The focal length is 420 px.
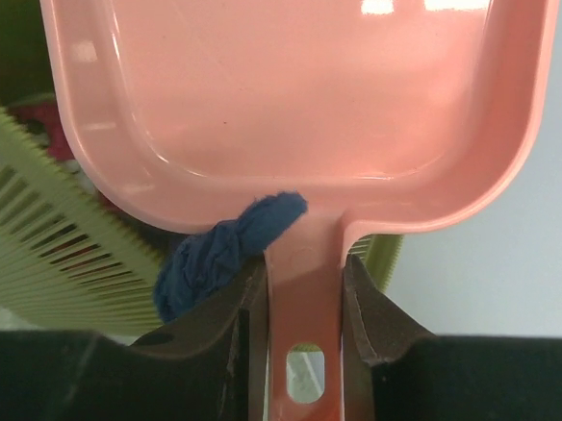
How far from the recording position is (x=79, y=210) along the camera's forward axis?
14.3 centimetres

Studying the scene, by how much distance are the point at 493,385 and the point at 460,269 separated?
1.479ft

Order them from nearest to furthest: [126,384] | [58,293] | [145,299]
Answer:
[126,384], [145,299], [58,293]

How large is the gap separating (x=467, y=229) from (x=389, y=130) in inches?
12.64

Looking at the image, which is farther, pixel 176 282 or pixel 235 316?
pixel 176 282

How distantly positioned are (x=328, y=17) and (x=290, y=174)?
5.4 centimetres

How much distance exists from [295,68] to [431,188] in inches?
2.45

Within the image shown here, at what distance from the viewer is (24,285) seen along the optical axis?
0.896 feet

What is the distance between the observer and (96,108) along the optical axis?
0.133m

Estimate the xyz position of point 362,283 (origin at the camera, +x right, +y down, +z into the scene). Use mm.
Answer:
(21, 19, 108)

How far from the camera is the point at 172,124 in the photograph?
14.7cm

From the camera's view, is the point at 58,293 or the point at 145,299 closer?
the point at 145,299

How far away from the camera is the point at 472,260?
428 millimetres

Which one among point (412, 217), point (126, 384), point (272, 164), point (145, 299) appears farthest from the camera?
point (145, 299)

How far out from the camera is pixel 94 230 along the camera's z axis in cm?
14.8

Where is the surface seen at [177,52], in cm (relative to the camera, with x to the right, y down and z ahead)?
(-3.4, -5.2, 14.0)

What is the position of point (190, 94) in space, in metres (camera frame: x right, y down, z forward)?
(-0.030, -0.039, 0.145)

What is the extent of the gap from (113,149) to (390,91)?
0.093 m

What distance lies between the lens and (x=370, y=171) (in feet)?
0.491

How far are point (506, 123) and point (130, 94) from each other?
0.123 meters

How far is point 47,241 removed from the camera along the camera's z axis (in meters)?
0.190

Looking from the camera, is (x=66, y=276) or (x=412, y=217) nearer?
(x=412, y=217)

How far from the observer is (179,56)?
141 millimetres
